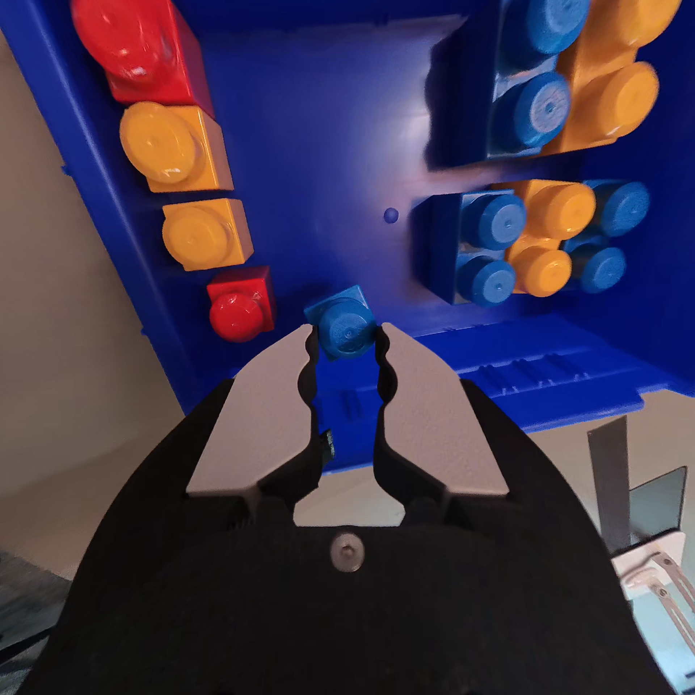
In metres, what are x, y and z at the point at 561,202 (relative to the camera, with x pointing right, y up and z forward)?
(0.107, 0.073, 0.146)

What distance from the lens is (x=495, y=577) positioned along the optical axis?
0.153 ft

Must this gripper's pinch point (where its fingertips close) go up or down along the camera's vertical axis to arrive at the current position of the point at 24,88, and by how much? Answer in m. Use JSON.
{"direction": "up", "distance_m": 0.119}

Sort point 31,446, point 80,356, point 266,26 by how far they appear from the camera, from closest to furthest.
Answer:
1. point 266,26
2. point 80,356
3. point 31,446

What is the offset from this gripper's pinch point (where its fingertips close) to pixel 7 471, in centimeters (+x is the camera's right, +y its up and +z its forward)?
(-27.5, -10.9, 9.2)

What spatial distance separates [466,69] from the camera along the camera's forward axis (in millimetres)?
153

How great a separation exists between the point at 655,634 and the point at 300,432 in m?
1.26

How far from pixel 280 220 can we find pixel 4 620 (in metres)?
2.44

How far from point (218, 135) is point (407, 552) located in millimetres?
192

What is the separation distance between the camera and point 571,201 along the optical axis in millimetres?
145

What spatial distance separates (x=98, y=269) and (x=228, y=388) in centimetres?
16.3

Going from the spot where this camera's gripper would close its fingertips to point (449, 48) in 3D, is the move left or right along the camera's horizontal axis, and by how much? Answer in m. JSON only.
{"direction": "right", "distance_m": 0.055}

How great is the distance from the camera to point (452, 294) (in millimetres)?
181

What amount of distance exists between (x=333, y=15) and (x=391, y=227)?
0.10m

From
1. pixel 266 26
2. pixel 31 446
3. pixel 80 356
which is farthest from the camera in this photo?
pixel 31 446

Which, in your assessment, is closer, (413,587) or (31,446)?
(413,587)

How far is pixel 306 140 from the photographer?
167 mm

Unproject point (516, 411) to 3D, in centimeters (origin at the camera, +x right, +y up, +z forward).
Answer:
(9.4, -3.5, 16.2)

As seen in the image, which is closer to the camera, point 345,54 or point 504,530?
point 504,530

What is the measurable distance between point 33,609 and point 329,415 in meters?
2.28

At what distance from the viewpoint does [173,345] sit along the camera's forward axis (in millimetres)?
159

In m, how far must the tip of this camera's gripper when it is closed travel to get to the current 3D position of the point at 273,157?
0.11

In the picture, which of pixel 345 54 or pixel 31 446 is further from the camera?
pixel 31 446

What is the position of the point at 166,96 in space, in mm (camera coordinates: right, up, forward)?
(-76, 105, 122)

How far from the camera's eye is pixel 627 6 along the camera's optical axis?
0.12m

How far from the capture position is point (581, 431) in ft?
1.10

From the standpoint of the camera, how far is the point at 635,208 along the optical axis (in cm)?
15.2
